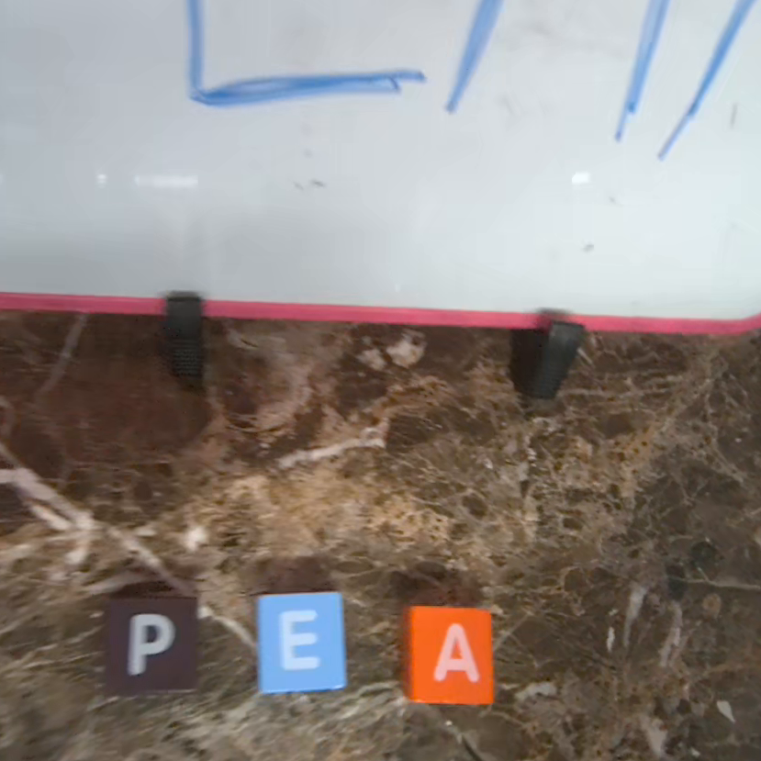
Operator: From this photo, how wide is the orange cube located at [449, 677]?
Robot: 30mm
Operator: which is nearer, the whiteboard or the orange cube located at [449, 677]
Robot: The whiteboard
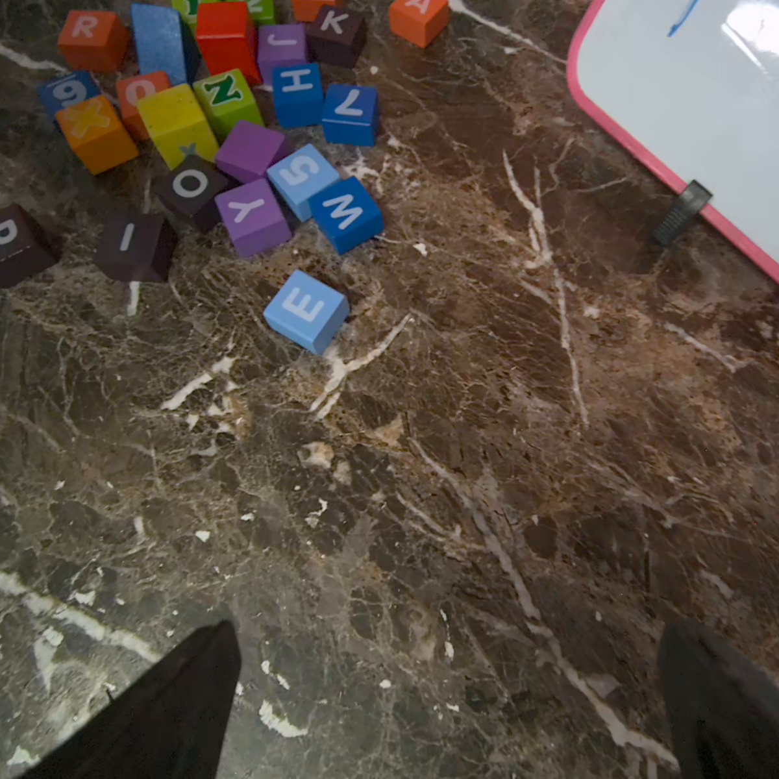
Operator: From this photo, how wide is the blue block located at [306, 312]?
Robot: 34mm
